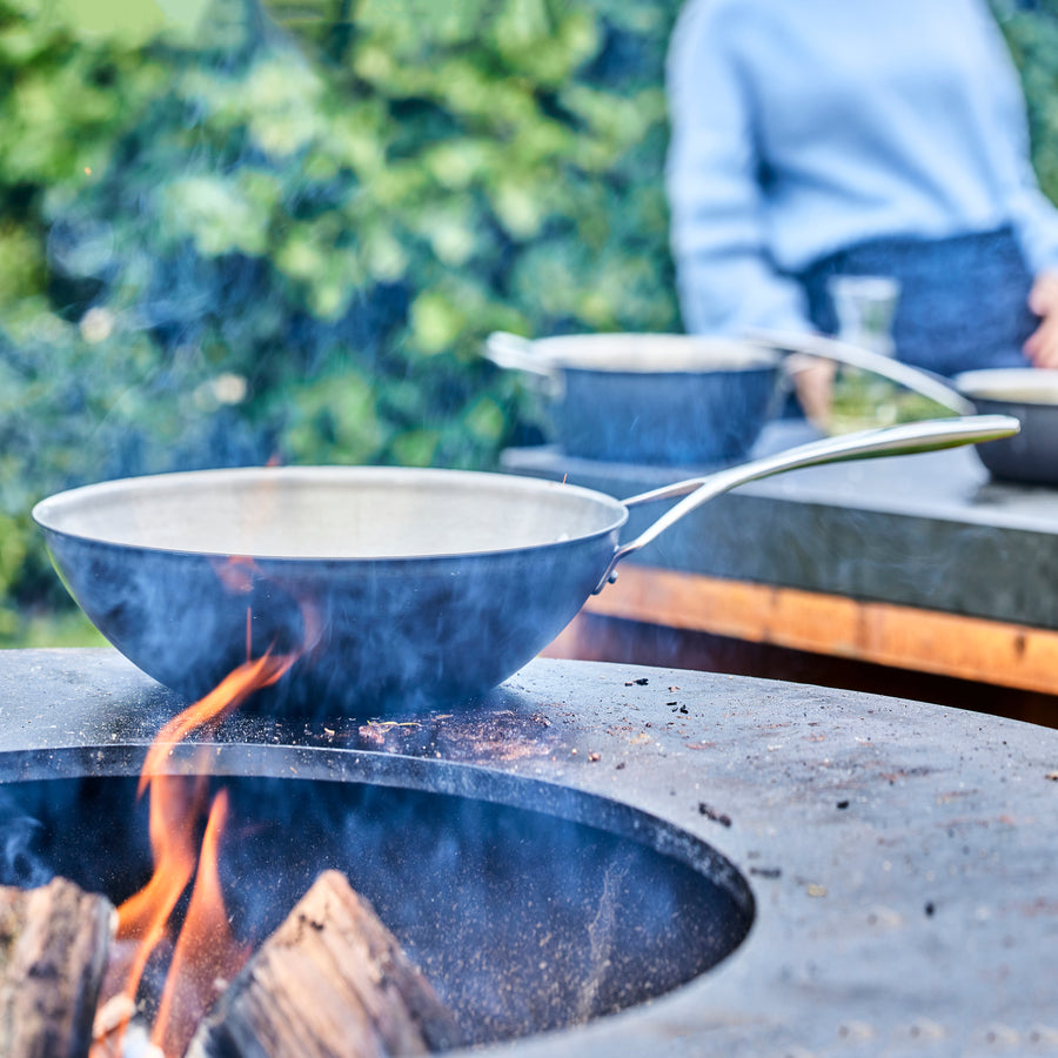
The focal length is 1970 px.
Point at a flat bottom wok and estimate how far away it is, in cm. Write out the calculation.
Position in the image: (372, 570)
Endpoints: (75, 598), (1013, 429)
Span in the image = √((1013 − 75)² + (598 − 429)²) = 953 px
Physical span ≈ 45.1 cm
Distance from the camera = focal length × physical span ÷ span in the image = 1970 × 45.1 ÷ 953 = 93.2 cm
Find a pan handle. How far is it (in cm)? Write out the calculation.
Position in the image: (815, 457)
Endpoints: (614, 553), (1016, 419)
Span in the image = √((1016 − 614)² + (553 − 419)²) = 424 px
Physical span ≈ 21.6 cm
Distance from the camera = focal length × physical span ÷ span in the image = 1970 × 21.6 ÷ 424 = 100.4 cm
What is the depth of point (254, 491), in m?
1.072
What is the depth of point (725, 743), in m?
0.942
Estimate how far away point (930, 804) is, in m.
0.873
